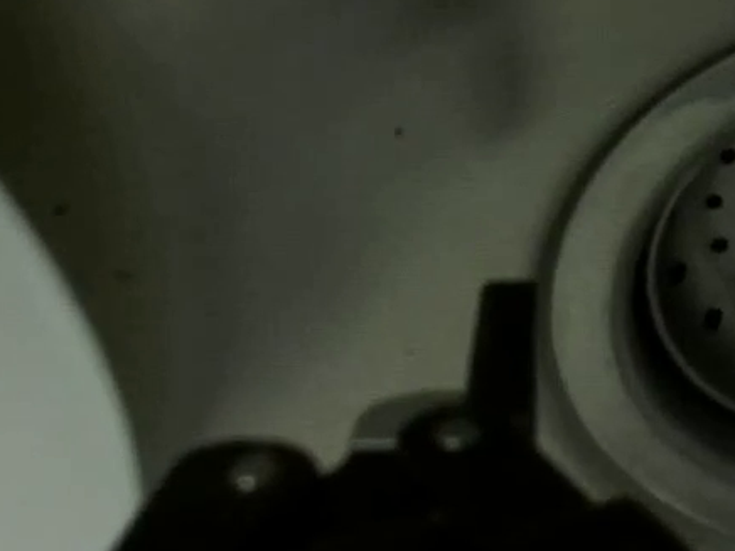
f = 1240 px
**Question:** Between the spot at pixel (440, 435) and the spot at pixel (585, 359), what's closest to the camera?
**Answer:** spot at pixel (440, 435)

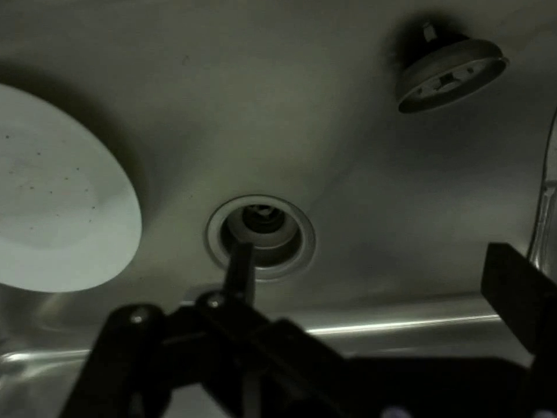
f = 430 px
**Question:** Between the knife at (548, 180) and the drain plug at (452, 75), what's closest to the camera?
**Answer:** drain plug

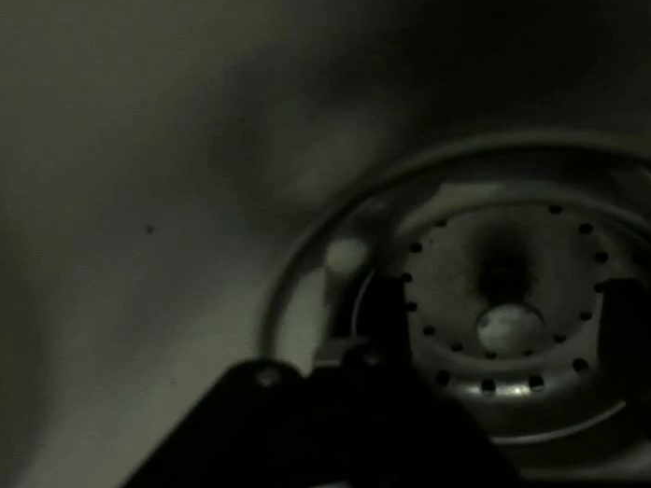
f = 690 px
**Question:** Between the spot at pixel (548, 348) and the spot at pixel (344, 41), what's closest to the camera?
**Answer:** spot at pixel (344, 41)

